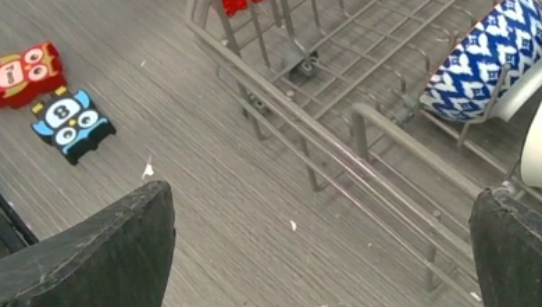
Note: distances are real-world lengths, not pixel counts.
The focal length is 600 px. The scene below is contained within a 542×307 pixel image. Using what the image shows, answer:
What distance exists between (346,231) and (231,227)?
0.298 ft

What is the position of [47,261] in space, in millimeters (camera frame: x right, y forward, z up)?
(-35, 99, -17)

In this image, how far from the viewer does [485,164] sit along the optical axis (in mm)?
465

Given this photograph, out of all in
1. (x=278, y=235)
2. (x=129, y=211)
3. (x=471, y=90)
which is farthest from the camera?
(x=278, y=235)

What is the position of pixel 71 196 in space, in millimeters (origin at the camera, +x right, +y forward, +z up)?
(-164, 521, -35)

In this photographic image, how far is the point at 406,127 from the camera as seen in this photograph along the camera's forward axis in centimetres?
49.6

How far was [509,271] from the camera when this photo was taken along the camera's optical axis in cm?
11.5

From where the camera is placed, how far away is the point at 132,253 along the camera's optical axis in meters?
0.122

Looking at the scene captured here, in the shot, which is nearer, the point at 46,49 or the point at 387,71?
the point at 387,71

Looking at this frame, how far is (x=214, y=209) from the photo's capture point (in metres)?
0.491

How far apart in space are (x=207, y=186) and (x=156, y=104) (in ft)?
0.344

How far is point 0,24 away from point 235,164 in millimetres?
321

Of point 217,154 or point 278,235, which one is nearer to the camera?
point 278,235

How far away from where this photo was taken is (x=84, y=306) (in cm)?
10.0

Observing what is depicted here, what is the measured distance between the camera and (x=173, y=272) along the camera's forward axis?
18.44 inches

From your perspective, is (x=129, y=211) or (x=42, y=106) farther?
(x=42, y=106)

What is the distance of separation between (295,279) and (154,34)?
0.971 ft

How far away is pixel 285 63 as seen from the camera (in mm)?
531

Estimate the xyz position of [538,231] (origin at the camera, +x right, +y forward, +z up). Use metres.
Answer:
(0.049, 0.106, -0.014)

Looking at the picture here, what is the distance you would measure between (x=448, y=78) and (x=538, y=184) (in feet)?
0.302

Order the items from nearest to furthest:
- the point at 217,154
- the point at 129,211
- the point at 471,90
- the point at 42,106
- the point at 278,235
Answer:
1. the point at 129,211
2. the point at 471,90
3. the point at 278,235
4. the point at 217,154
5. the point at 42,106

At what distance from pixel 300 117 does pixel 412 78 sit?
22.1 cm

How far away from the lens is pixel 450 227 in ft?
1.463
